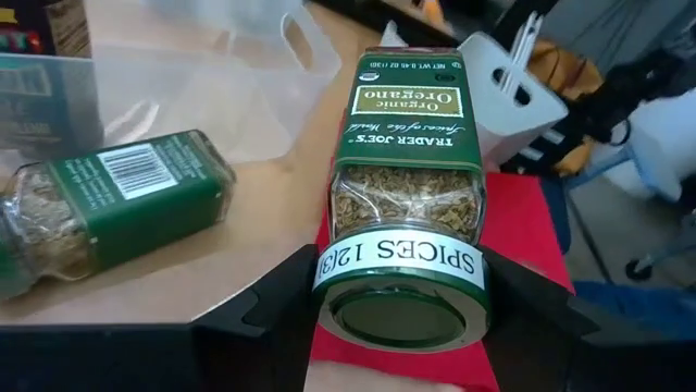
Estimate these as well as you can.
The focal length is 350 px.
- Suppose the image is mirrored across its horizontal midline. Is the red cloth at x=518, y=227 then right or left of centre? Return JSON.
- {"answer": "right"}
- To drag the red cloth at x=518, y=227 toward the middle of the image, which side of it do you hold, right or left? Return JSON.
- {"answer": "left"}
